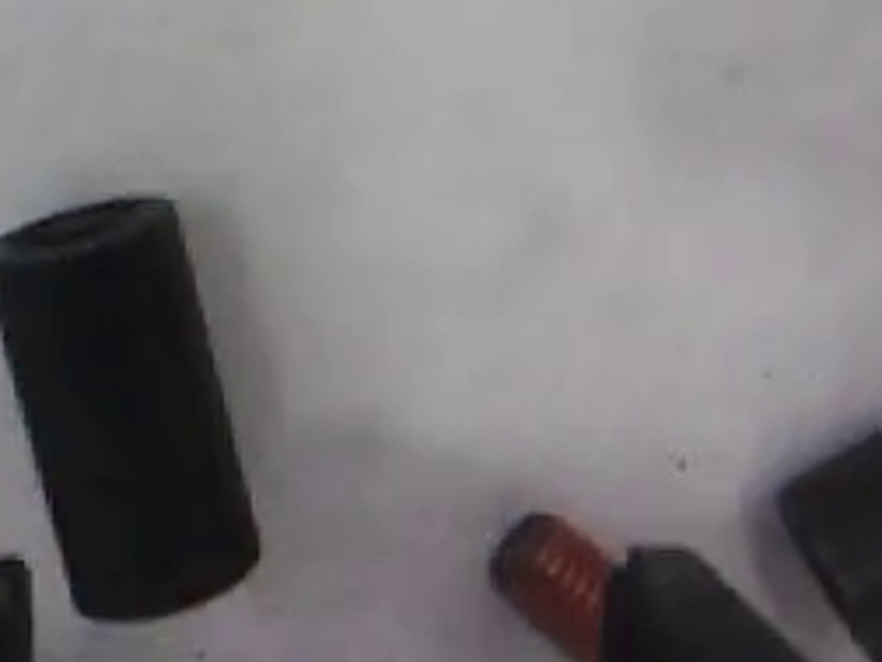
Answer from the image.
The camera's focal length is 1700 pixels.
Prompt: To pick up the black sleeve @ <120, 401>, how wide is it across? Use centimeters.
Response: Approximately 1.7 cm

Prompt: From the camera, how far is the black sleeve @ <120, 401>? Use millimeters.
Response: Approximately 148 mm

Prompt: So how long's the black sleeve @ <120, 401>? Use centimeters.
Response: Approximately 3.8 cm

